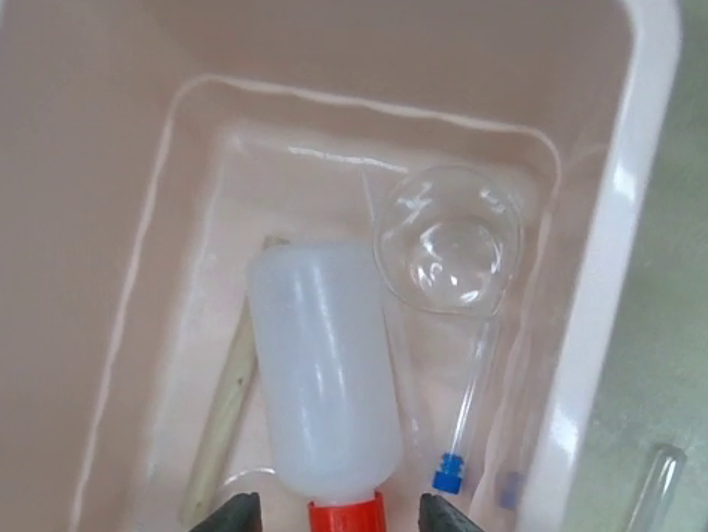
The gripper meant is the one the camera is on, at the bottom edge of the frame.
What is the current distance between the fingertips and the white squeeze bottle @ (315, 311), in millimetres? About 136 millimetres.
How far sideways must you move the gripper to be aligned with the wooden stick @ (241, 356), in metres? Left 0.049 metres.
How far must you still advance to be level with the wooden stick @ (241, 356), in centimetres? About 15.6 centimetres.
